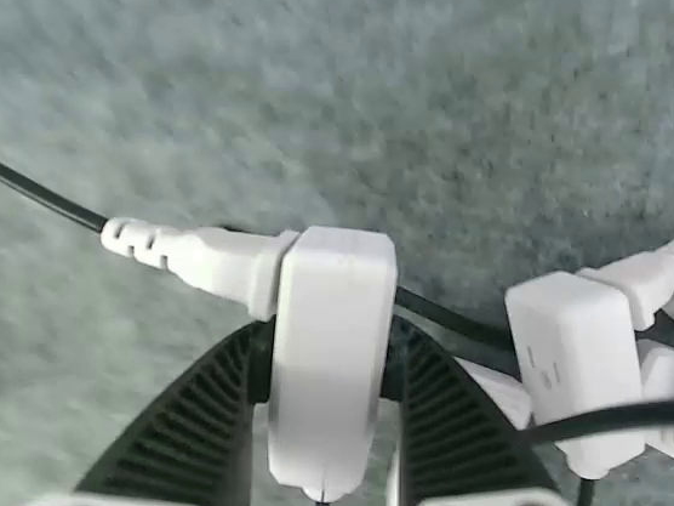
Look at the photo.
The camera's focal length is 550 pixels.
1. What depth does the camera see the point at (656, 115) at in meters? Number only.
0.17
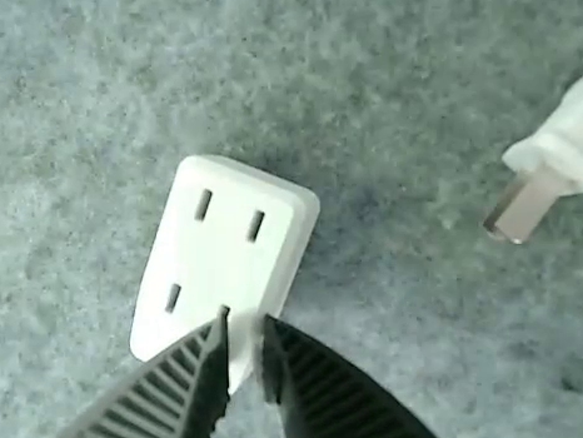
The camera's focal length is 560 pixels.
2. What depth does the camera see the point at (349, 288) at in meters? Number only.
0.13
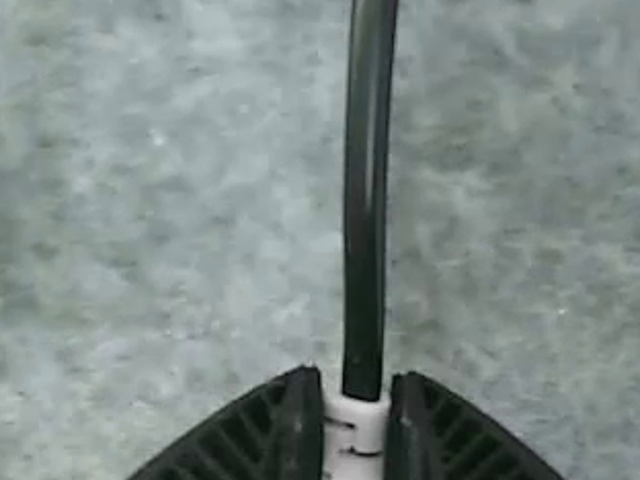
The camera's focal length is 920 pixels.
3. What depth does the camera see the point at (571, 316) at in meters? Number only.
0.14
